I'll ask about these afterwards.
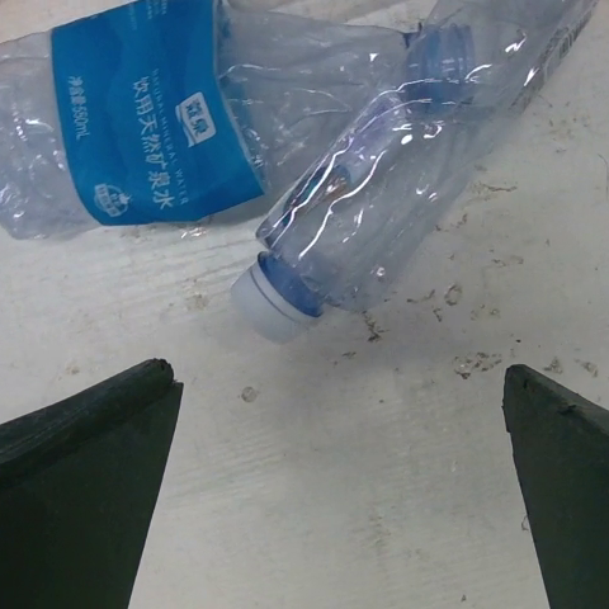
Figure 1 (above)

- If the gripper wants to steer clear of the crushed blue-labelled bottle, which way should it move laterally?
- right
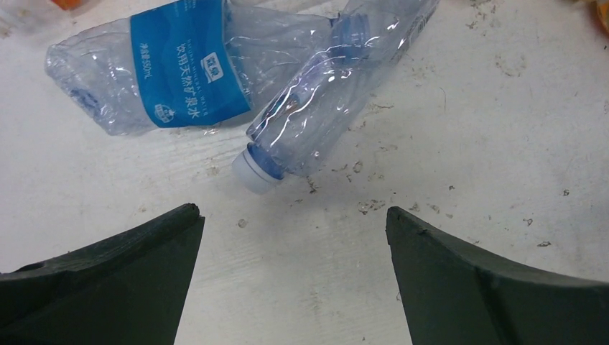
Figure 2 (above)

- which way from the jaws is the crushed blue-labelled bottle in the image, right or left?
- left
